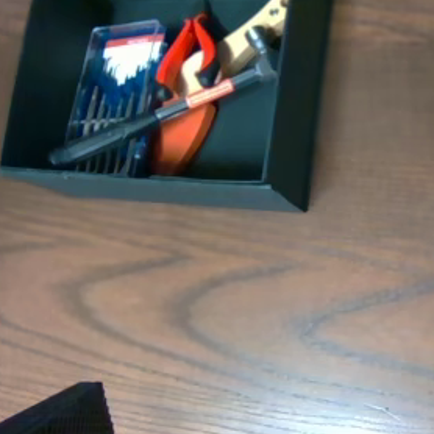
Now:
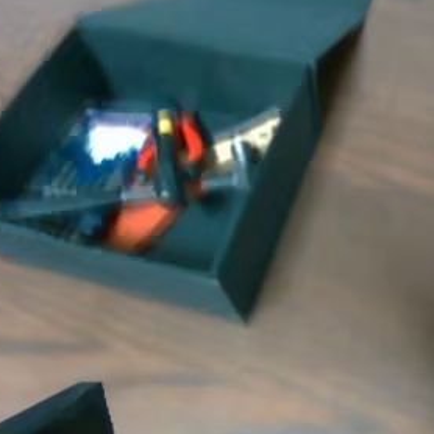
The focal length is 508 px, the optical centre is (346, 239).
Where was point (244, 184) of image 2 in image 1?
[268, 71]
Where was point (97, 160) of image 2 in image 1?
[121, 79]
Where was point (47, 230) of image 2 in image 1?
[101, 166]
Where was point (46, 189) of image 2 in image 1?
[85, 124]
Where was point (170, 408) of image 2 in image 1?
[258, 298]
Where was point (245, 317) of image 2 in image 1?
[304, 206]
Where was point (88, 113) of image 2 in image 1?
[96, 32]
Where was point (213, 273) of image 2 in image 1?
[263, 179]
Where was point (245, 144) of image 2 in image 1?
[259, 27]
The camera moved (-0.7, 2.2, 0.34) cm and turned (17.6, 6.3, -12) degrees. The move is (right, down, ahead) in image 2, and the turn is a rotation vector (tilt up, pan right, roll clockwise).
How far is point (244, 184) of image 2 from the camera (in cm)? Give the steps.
In image 1: (268, 71)
Lens distortion: small
Without the rotation = (268, 71) rotated by (-17.6, -6.3, 12) degrees = (235, 213)
Parallax in y = 213 - 184 = 29 px
Pixels from centre = 213 - 239 = -26 px
Depth = (focal length * move down - pixels from centre * move ahead) / parallax = (508 * 2.2 - (-26) * 0.34) / 29 = (1117.6 - (-8.84)) / 29 = 1126.44 / 29 = 38.8 cm
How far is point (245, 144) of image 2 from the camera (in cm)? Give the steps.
In image 1: (259, 27)
Lens distortion: small
Without the rotation = (259, 27) rotated by (-17.6, -6.3, 12) degrees = (238, 173)
Parallax in y = 173 - 144 = 29 px
Pixels from centre = 173 - 239 = -66 px
Depth = (focal length * move down - pixels from centre * move ahead) / parallax = (508 * 2.2 - (-66) * 0.34) / 29 = (1117.6 - (-22.44)) / 29 = 1140.04 / 29 = 39.3 cm
